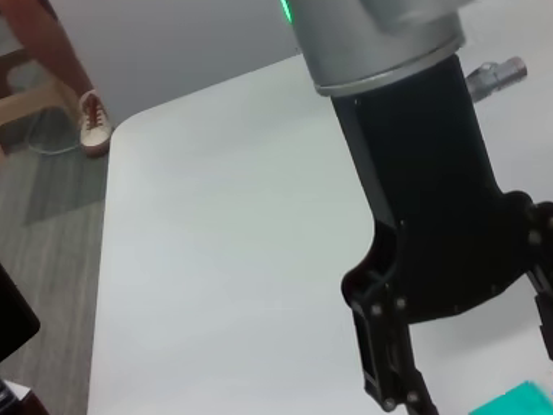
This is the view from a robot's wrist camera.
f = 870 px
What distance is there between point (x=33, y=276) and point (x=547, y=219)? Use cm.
164.8
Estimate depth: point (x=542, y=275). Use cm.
35.5
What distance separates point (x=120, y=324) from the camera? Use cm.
51.9
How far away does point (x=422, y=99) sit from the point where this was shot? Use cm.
30.6
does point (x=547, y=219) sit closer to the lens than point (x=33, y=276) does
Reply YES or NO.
YES.
